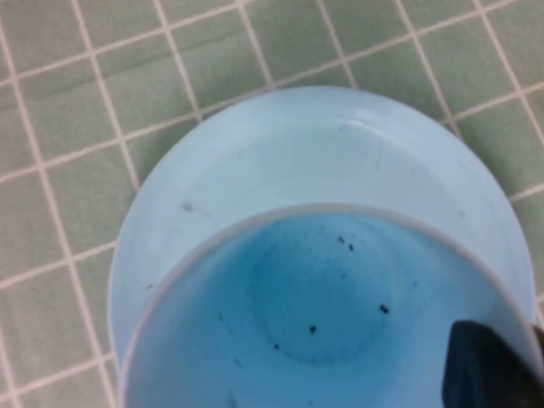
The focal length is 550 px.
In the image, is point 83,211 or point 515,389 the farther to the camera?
point 83,211

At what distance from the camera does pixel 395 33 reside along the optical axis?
0.993ft

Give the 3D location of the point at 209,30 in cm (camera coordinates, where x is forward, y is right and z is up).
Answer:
(29.8, -3.4, 9.3)

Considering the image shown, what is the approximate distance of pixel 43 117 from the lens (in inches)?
11.29

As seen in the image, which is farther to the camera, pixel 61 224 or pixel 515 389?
pixel 61 224

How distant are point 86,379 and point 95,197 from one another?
0.09 meters

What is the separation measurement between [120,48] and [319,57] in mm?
106

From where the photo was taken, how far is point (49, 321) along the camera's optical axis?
0.27m

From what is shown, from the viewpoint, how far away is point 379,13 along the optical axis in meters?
0.30

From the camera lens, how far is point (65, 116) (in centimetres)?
28.7

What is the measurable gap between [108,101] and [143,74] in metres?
0.02

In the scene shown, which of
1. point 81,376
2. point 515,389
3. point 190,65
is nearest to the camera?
point 515,389

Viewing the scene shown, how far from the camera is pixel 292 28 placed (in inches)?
11.83

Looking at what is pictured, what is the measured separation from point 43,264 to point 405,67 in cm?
21.3

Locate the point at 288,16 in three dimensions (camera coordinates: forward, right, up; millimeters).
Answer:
(302, 9, 102)

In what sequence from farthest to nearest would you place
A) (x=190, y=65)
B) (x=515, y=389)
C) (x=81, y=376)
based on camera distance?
(x=190, y=65) > (x=81, y=376) > (x=515, y=389)

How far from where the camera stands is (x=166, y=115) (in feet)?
0.94

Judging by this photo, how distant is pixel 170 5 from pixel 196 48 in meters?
0.03

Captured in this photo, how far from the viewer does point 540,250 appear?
0.951ft

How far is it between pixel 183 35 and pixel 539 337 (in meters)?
0.24

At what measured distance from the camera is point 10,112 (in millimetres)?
287

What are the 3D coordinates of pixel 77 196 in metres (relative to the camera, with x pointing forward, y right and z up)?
(0.279, -0.098, 0.004)

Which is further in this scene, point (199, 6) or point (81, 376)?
point (199, 6)
